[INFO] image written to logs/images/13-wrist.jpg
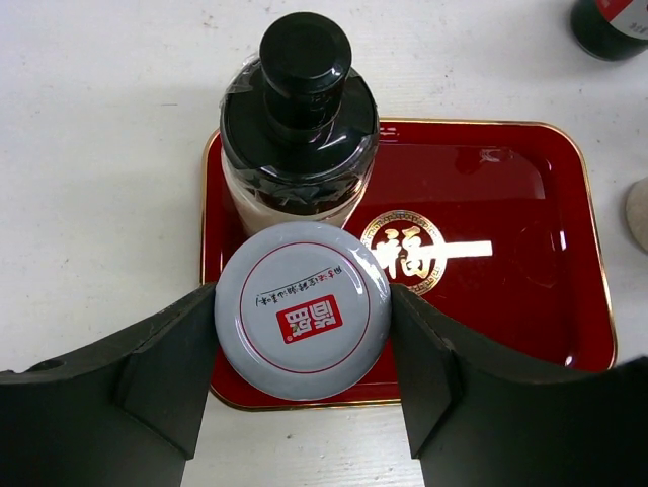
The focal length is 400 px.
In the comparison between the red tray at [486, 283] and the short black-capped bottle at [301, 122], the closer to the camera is the short black-capped bottle.
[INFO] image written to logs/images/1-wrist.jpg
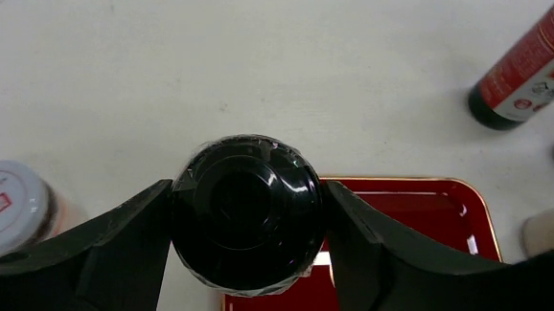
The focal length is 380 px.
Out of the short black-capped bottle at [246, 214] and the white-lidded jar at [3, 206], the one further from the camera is the white-lidded jar.
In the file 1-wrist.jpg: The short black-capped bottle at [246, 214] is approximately 54 mm in width.
